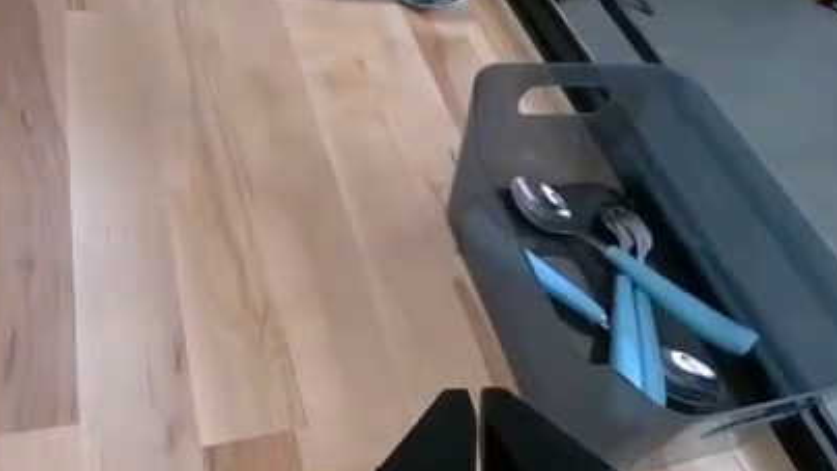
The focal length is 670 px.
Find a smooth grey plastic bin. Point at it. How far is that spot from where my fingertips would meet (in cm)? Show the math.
Where the fingertips would meet: pixel (478, 418), depth ≈ 10.9 cm
Smooth grey plastic bin: pixel (653, 146), depth ≈ 39.7 cm
Ahead = object depth - fingertip depth = 39.7 - 10.9 = 28.8 cm
Right of the fingertips ≈ 13.1 cm
Down from the fingertips ≈ -11.2 cm
Straight-line distance = sqrt(ahead^2 + right^2 + down^2) = sqrt(28.8^2 + 13.1^2 + (-11.2)^2) = 33.6 cm
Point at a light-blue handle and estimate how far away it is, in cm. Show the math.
Location: (707, 322)
Edges: (612, 262), (749, 348)
Size in pixels = sqrt((749 - 612)^2 + (348 - 262)^2) = 162 px
Real size ≈ 8.0 cm
Depth = focal length * real size / size in pixels = 670 * 8.0 / 162 = 33.1 cm
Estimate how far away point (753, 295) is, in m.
0.352
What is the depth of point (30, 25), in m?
0.392
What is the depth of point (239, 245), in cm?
33.6
